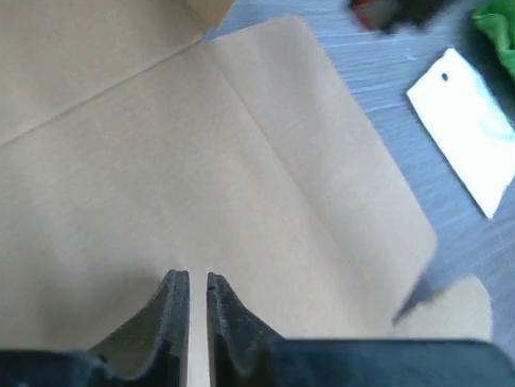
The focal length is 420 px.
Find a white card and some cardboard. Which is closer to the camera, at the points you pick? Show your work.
White card: pixel (484, 147), depth ≈ 30.4 cm
Cardboard: pixel (68, 152), depth ≈ 16.9 cm
Comparison: 16.9 < 30.4
Closer to the camera: cardboard
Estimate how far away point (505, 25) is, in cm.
30.2
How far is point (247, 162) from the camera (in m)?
0.21
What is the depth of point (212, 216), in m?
0.19
